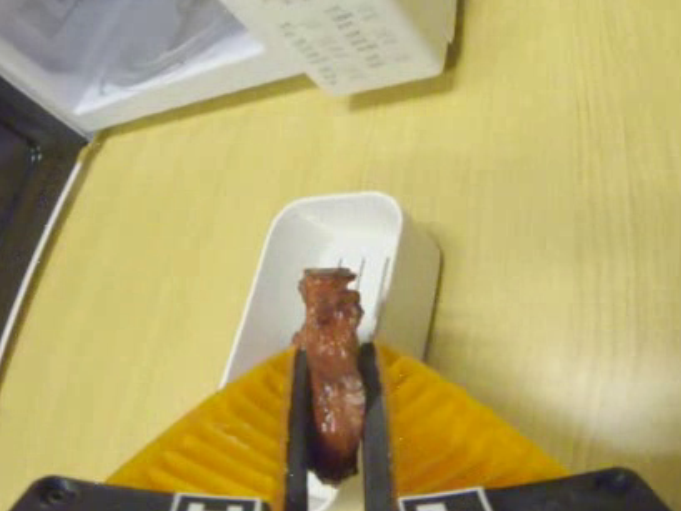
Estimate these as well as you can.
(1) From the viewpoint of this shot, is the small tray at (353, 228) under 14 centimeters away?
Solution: nope
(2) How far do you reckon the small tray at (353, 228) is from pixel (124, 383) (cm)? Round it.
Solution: Close to 20 centimeters.
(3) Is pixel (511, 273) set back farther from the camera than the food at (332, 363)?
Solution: yep
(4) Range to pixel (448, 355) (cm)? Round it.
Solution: Roughly 22 centimeters.
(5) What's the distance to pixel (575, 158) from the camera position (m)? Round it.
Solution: I'd estimate 0.23 meters.
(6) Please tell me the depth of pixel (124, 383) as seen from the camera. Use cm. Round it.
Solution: Estimated at 32 centimeters.
